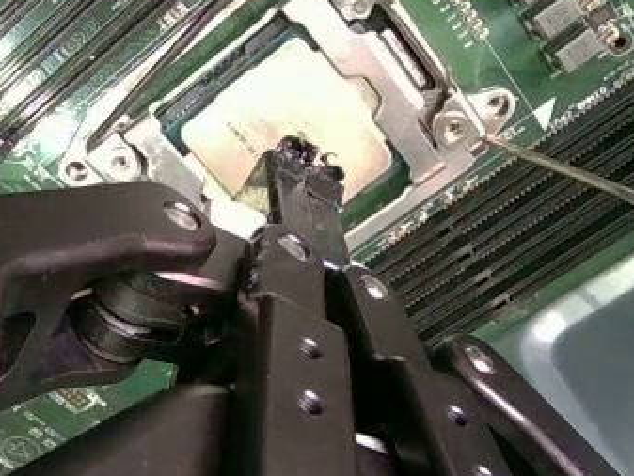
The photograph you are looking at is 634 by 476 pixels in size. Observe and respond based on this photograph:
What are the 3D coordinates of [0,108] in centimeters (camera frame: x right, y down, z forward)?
(-7.8, -3.2, 17.7)

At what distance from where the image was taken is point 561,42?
0.186 m

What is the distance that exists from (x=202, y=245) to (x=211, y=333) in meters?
0.015

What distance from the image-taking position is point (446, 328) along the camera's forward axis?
8.85 inches

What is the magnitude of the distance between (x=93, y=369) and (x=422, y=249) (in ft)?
0.387

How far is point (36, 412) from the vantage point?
226 millimetres

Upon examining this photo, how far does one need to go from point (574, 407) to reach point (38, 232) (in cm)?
15.9

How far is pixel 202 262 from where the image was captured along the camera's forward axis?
0.379ft

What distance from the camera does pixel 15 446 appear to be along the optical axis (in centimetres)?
23.1

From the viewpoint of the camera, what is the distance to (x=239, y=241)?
0.428 feet

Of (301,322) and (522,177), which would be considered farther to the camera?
(522,177)

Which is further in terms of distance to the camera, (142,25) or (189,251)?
(142,25)

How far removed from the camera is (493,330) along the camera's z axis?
229 mm

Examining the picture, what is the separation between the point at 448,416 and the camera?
9.8 cm

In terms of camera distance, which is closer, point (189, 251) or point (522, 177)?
point (189, 251)

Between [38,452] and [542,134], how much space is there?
181mm

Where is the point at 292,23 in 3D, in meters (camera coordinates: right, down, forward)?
(-0.006, -0.050, 0.174)
